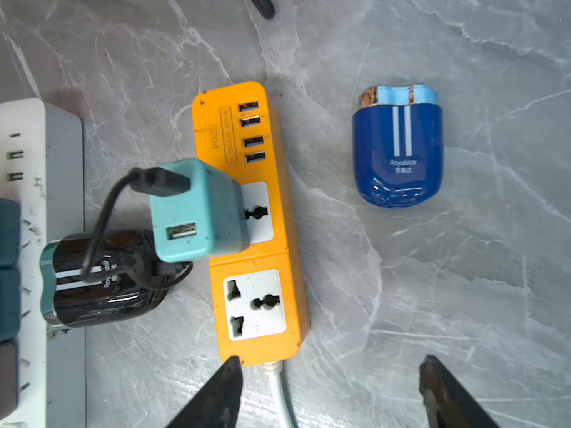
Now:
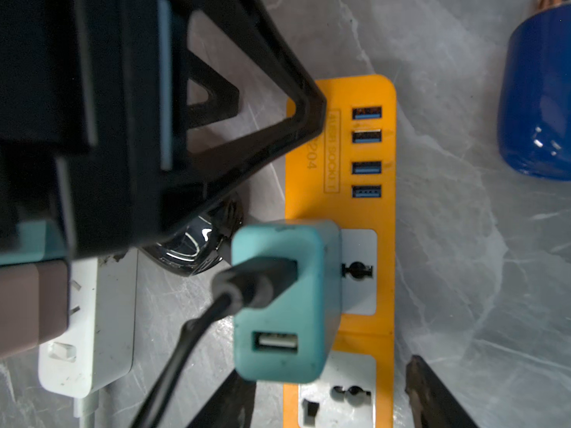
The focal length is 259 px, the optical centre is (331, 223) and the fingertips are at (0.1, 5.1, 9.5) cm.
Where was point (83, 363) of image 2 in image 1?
out of view
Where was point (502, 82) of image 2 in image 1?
[352, 147]
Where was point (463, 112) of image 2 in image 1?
[337, 168]
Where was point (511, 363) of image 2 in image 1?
[398, 342]
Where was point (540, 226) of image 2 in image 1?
[399, 239]
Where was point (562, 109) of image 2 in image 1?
[382, 166]
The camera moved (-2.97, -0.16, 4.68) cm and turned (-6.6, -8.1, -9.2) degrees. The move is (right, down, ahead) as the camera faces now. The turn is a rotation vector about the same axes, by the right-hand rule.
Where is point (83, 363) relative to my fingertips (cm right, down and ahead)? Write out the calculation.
Match in image 1: out of view, so can't triangulate
Estimated depth ≈ 14.7 cm
Right of the camera ≈ -14.1 cm
Down from the camera ≈ 7.5 cm
Offset = (right, down, depth) - fingertips = (-14.1, 7.5, 14.7) - (0.1, 5.1, 9.5) = (-14.2, 2.4, 5.2) cm
Is that point where the fingertips would close? no
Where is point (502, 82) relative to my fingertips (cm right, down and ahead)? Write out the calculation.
Match in image 1: (352, 147)
Lens distortion: small
Without the rotation = (352, 147) rotated by (6.6, 8.1, 9.2) degrees = (406, 119)
Disparity in x = 406 - 502 = -96 px
Pixels from centre = 406 - 331 = 75 px
Depth = (focal length · move right - pixels from centre · move ahead) / disparity = (259 · (-2.97) - 75 · 4.68) / (-96) = (-769.23 - 351) / (-96) = -1120.23 / (-96) = 11.7 cm
Right of the camera ≈ 7.7 cm
Down from the camera ≈ -6.0 cm
Offset = (right, down, depth) - fingertips = (7.7, -6.0, 11.7) - (0.1, 5.1, 9.5) = (7.6, -11.1, 2.2) cm
Is that point where the fingertips would close? no
